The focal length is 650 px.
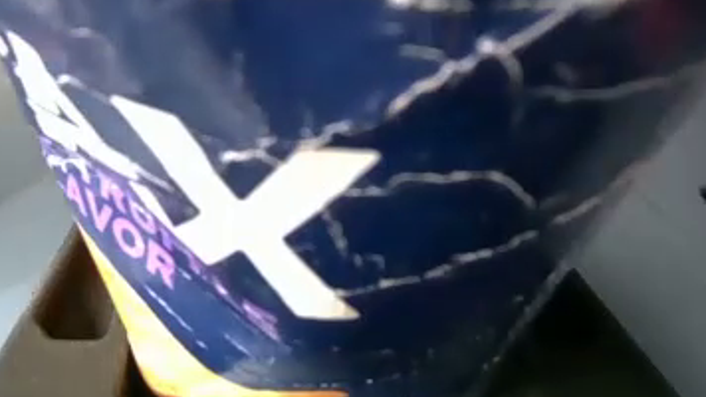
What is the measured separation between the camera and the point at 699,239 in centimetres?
22.1

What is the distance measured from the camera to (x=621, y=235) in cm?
24.1

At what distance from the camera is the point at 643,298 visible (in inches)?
9.07

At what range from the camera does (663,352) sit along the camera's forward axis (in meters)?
0.221

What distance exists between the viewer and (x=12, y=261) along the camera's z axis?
0.661 ft

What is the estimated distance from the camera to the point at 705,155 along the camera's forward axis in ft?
0.682
